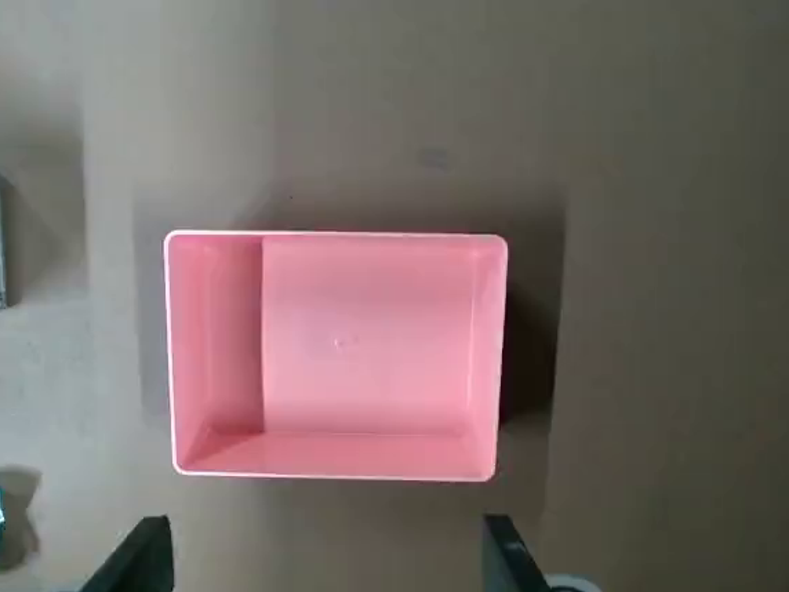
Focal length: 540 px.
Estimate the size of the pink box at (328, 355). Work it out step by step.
Real span ≈ 32.0 cm
Edge pixels: (168, 353), (500, 358)
Apparent span = sqrt((500 - 168)^2 + (358 - 353)^2) = 332 px
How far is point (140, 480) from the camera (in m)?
0.64
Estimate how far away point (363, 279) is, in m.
0.59
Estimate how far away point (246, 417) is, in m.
0.62
